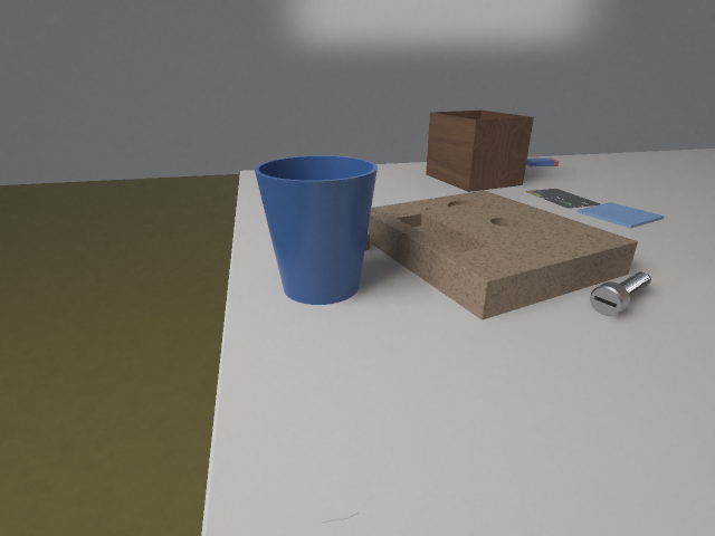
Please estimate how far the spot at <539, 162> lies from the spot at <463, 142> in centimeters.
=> 24.0
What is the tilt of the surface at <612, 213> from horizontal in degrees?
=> 1
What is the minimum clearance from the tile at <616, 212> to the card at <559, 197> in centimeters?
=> 0.6
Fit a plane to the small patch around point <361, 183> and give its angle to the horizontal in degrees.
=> 83
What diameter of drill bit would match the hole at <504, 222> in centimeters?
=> 2.5
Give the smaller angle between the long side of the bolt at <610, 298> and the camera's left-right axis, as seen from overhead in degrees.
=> 37
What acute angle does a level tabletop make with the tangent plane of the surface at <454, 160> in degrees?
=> 90
